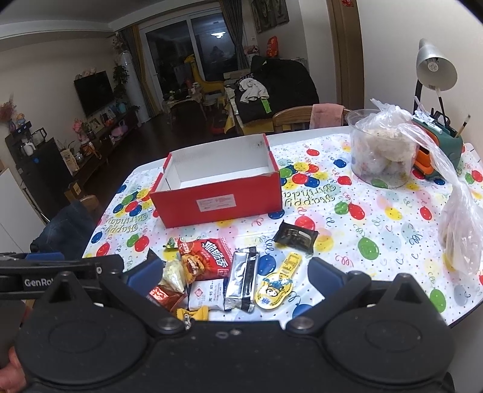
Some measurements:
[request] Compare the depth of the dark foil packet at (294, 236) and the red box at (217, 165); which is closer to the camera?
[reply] The dark foil packet, it seems.
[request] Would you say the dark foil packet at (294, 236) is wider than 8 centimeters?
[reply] Nope.
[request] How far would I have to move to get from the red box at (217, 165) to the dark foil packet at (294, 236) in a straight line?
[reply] Around 34.5 centimeters.
